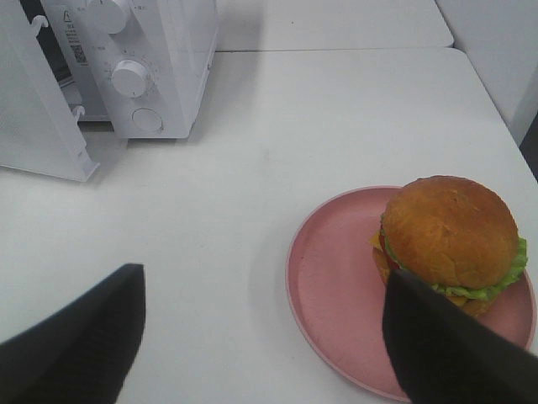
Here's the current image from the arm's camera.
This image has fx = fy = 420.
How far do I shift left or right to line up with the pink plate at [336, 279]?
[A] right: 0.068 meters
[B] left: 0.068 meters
A

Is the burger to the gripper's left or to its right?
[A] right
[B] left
A

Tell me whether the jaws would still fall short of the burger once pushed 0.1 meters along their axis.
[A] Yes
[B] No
A

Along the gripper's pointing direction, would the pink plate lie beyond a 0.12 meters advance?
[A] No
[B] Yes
B

